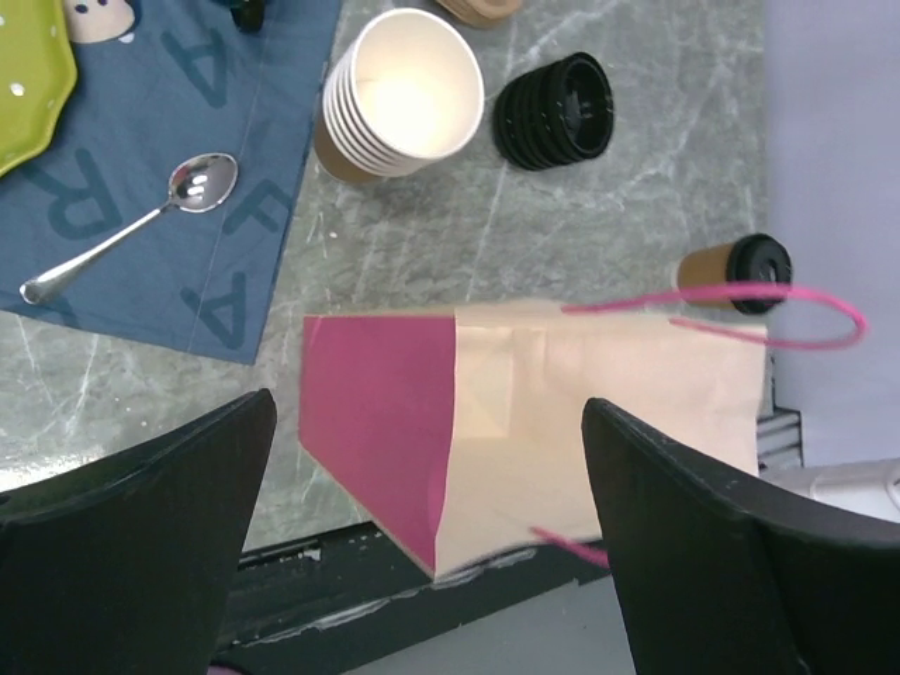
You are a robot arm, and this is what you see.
Input: Answer left or right: which side of the hand is the spoon near 201,183 on in the photo?
Output: left
Input: in the picture, is the green plate near 38,73 down or up relative to the bag near 442,414?
Output: up
Input: Which horizontal direction does the green plate near 38,73 take toward the spoon near 201,183 in this image, right or left?
Output: right
Input: Which way across the photo must the green plate near 38,73 be dragged so that it reaches the bag near 442,414? Answer right or left.
Output: right
Input: Which way, up or down in the image, would the bag near 442,414 have to slide to end up at the spoon near 201,183?
Output: up
Input: In camera depth, does carrying the green plate near 38,73 to the bag near 442,414 take it farther from the lens or closer to the lens?
Output: closer
Input: Which is it for the bag near 442,414 to reach the spoon near 201,183: farther from the camera, or closer to it?
Output: farther
